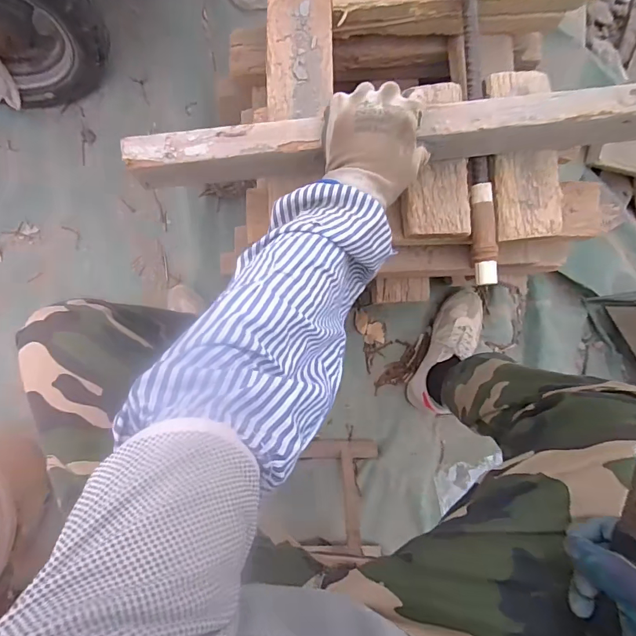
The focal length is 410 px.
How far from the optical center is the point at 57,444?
15.63 inches

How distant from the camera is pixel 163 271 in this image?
889 millimetres

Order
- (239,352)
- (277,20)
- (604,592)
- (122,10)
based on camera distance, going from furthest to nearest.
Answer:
(122,10) → (277,20) → (604,592) → (239,352)

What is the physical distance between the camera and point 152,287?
2.899ft

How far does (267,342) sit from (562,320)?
2.833ft

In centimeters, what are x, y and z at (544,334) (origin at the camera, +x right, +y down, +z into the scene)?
(47.4, 3.3, 95.5)

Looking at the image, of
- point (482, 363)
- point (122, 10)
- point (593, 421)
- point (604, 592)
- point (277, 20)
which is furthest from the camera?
point (122, 10)

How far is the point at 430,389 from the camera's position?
864 millimetres

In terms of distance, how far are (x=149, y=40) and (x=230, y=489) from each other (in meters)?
1.023

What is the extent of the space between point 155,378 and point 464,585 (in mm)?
375

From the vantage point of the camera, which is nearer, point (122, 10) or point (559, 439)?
point (559, 439)

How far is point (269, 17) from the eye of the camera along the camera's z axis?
1.777 ft

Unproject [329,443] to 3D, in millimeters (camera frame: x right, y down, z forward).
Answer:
(18, 259, 875)

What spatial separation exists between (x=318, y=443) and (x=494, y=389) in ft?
1.221

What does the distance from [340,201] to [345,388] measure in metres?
0.560

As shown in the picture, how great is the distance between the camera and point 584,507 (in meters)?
0.443

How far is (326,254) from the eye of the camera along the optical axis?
37.1 cm

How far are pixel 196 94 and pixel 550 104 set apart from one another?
72.1 centimetres

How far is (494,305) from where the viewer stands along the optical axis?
0.977 metres

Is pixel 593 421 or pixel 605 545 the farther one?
pixel 593 421

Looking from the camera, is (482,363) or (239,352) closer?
(239,352)

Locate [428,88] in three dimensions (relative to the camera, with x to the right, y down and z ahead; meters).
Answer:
(0.141, -0.302, 0.559)

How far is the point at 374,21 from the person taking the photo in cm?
59.9
